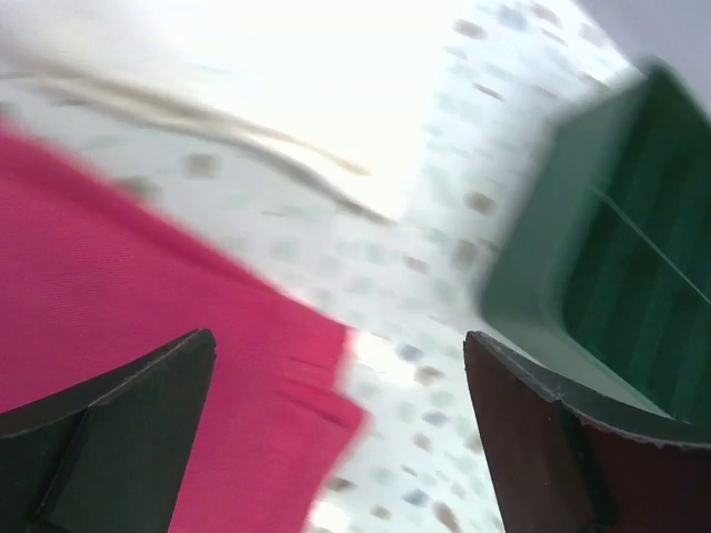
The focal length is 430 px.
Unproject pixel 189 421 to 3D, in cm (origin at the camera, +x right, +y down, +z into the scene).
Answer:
(-5.1, 4.4, 12.6)

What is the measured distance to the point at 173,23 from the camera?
0.238m

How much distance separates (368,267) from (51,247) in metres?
0.179

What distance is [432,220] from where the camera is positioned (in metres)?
0.323

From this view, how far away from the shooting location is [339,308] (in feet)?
0.948

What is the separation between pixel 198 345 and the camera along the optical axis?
132mm

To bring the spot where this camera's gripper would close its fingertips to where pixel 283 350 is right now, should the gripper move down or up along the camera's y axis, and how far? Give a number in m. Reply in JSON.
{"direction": "down", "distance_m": 0.022}

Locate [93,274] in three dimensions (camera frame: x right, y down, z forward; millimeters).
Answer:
(-128, 2, 205)

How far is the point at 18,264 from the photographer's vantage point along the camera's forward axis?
0.633 ft

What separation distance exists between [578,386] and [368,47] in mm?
269

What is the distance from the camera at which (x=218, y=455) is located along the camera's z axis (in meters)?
0.233

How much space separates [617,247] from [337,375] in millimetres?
238

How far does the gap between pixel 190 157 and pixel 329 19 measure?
0.428 feet

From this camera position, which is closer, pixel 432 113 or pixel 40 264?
pixel 40 264

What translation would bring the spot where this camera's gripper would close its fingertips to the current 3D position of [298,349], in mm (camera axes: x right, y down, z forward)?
(-30, 22, 108)

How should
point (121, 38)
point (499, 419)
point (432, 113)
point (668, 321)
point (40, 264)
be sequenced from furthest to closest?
point (668, 321)
point (432, 113)
point (121, 38)
point (40, 264)
point (499, 419)

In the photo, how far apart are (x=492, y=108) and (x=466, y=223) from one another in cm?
10.2

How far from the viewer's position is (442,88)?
32.5 cm

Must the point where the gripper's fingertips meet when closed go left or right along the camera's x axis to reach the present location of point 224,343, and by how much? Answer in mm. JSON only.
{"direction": "left", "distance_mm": 66}

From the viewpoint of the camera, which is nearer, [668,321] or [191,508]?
[191,508]

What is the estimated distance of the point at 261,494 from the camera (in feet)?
0.798

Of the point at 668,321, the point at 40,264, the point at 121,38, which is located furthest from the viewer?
the point at 668,321

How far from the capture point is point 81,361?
0.202m

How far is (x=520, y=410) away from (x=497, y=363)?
1.8cm

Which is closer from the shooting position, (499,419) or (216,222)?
(499,419)

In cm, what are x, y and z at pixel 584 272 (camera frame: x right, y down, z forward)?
(18.0, 0.2, 34.8)

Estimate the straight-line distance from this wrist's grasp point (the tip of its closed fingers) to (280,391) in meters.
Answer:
0.119
